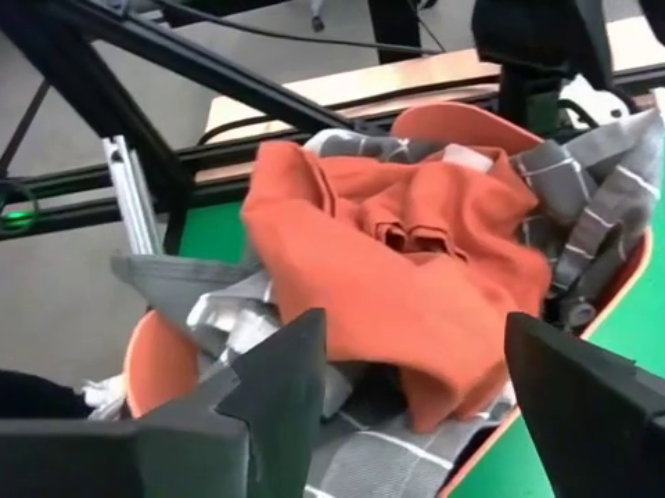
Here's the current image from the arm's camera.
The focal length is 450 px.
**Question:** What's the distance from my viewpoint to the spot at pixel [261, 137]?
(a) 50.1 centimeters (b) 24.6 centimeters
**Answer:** a

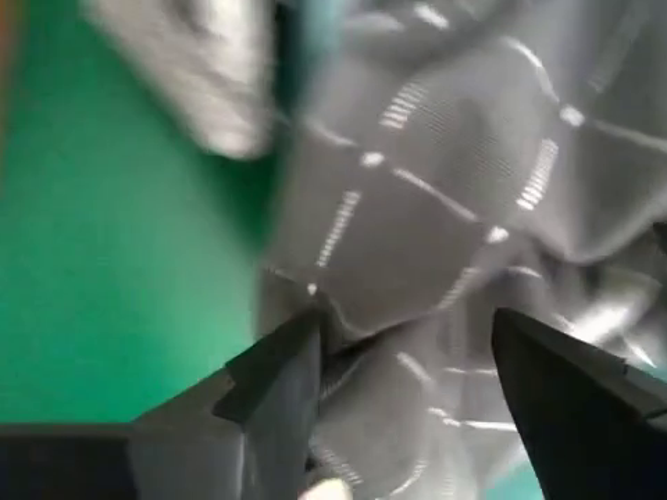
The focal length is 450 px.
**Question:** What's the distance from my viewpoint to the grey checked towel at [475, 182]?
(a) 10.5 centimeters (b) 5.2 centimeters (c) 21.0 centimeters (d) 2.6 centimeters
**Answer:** a

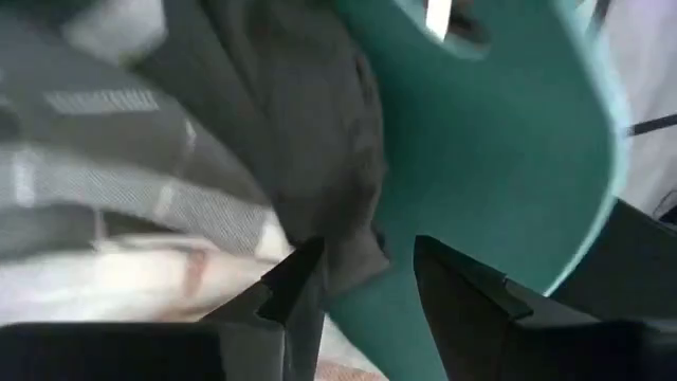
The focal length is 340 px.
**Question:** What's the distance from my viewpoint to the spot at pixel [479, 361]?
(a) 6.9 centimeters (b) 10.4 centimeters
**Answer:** a

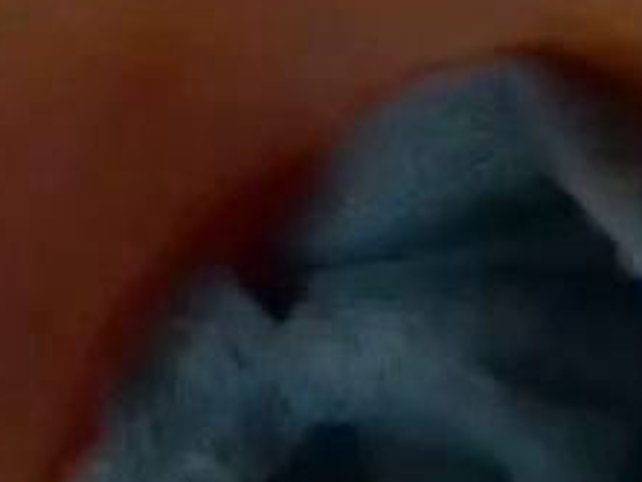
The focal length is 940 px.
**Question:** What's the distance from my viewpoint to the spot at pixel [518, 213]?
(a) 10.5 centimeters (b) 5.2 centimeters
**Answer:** a

